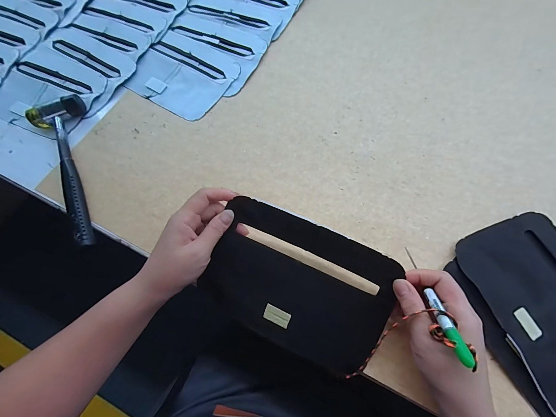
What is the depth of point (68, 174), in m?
0.33
